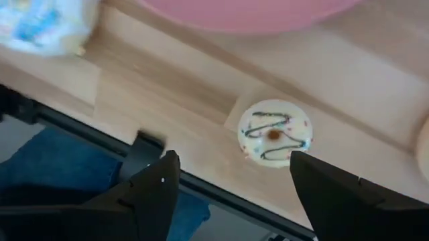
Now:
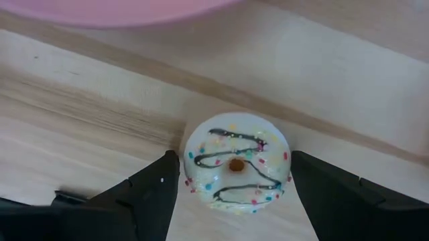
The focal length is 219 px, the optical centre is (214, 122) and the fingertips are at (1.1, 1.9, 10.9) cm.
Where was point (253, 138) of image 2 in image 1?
[281, 115]
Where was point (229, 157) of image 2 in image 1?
[267, 129]
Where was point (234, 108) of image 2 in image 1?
[273, 91]
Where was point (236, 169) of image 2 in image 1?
[273, 138]
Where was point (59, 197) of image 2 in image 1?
[139, 136]
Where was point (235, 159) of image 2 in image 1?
[272, 131]
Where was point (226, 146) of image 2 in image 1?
[265, 122]
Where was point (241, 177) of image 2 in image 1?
[278, 142]
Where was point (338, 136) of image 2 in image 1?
[341, 118]
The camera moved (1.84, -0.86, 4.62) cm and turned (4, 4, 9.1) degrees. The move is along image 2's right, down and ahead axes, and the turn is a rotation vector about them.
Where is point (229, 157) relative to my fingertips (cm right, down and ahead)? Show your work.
In image 1: (267, 129)
Lens distortion: small
With the camera's turn undone = (267, 129) rotated by (-4, -4, -9.1) degrees = (253, 137)
Shift in x = 253 - 229 = 24 px
Pixels from centre = 253 - 214 = 39 px
Depth = (focal length * move right - pixels from centre * move ahead) / shift = (219 * 1.84 - 39 * 4.62) / 24 = (402.96 - 180.18) / 24 = 222.78 / 24 = 9.3 cm
Right of the camera = (x - centre x) * depth / focal length = (229 - 214) * 9.3 / 219 = 0.6 cm
Down from the camera = (y - centre y) * depth / focal length = (157 - 122) * 9.3 / 219 = 1.5 cm
From the fingertips = (right, down, depth) - fingertips = (0.6, 1.5, 9.3) - (1.1, 1.9, 10.9) = (-0.5, -0.4, -1.6) cm
Between the fingers? yes
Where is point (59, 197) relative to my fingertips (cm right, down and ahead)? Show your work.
In image 1: (139, 136)
Lens distortion: small
With the camera's turn undone = (139, 136) rotated by (-4, -4, -9.1) degrees = (125, 165)
Shift in x = 125 - 59 = 66 px
Pixels from centre = 125 - 214 = -89 px
Depth = (focal length * move right - pixels from centre * move ahead) / shift = (219 * 1.84 - (-89) * 4.62) / 66 = (402.96 - (-411.18)) / 66 = 814.14 / 66 = 12.3 cm
Right of the camera = (x - centre x) * depth / focal length = (59 - 214) * 12.3 / 219 = -8.7 cm
Down from the camera = (y - centre y) * depth / focal length = (197 - 122) * 12.3 / 219 = 4.2 cm
From the fingertips = (right, down, depth) - fingertips = (-8.7, 4.2, 12.3) - (1.1, 1.9, 10.9) = (-9.8, 2.3, 1.4) cm
Between the fingers? no
